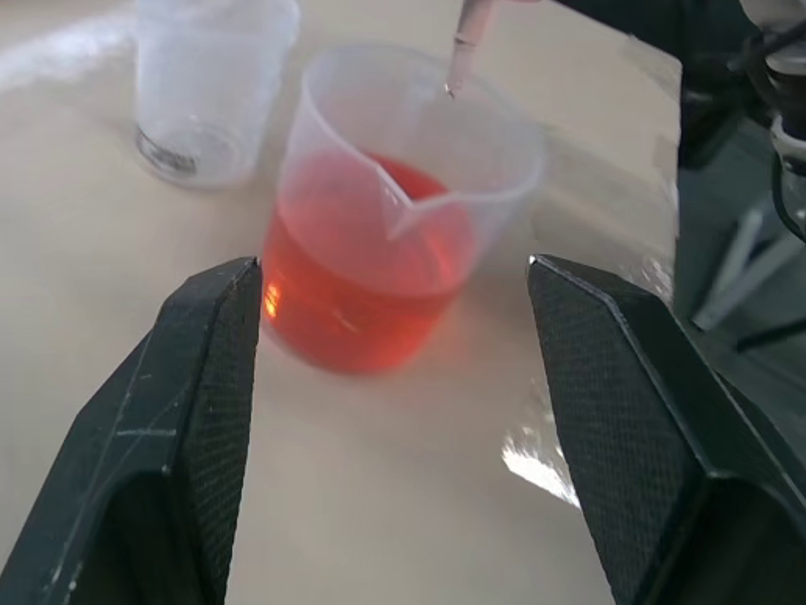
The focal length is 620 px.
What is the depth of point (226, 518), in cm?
7.1
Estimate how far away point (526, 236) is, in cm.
34.9
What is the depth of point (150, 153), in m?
0.302
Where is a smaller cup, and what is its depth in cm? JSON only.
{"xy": [211, 134], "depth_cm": 29.4}
